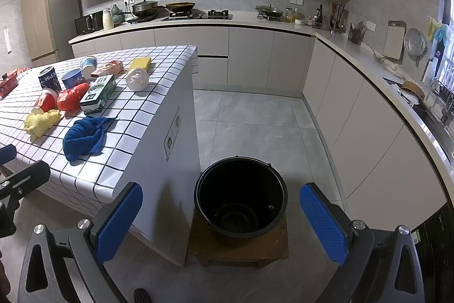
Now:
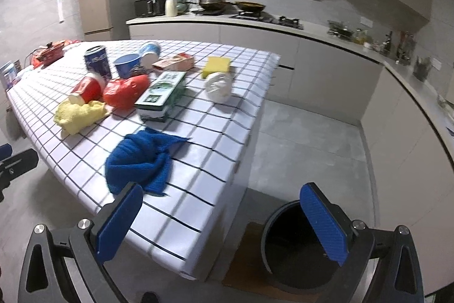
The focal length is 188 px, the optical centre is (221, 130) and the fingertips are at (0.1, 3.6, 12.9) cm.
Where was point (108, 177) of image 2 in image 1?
[65, 151]
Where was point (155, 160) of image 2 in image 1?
[94, 134]
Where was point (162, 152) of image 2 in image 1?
[98, 128]
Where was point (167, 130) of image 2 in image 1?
[102, 116]
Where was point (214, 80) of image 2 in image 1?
[131, 75]
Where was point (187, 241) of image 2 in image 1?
[114, 177]
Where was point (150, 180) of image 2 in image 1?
[92, 146]
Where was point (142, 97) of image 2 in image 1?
[84, 97]
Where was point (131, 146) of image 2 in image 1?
[78, 127]
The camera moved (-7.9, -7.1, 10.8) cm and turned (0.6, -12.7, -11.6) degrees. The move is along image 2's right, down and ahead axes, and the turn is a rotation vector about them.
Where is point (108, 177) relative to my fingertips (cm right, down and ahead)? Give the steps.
Match in image 1: (65, 151)
Lens distortion: too large to triangulate
Depth by eye: about 19.8 cm
Right of the camera: about -14.0 cm
Down from the camera: about 5.8 cm
Offset = (right, down, depth) - fingertips = (-14.0, 5.8, 19.8) - (0.1, 3.6, 12.9) = (-14.1, 2.2, 6.9) cm
Would closing now pinch that exact spot? no
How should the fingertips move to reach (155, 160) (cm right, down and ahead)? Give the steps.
Match in image 1: (94, 134)
Lens distortion: too large to triangulate
Depth by eye: about 23.5 cm
Right of the camera: about -8.7 cm
Down from the camera: about 4.0 cm
Offset = (right, down, depth) - fingertips = (-8.7, 4.0, 23.5) - (0.1, 3.6, 12.9) = (-8.8, 0.4, 10.6) cm
Would closing now pinch that exact spot? no
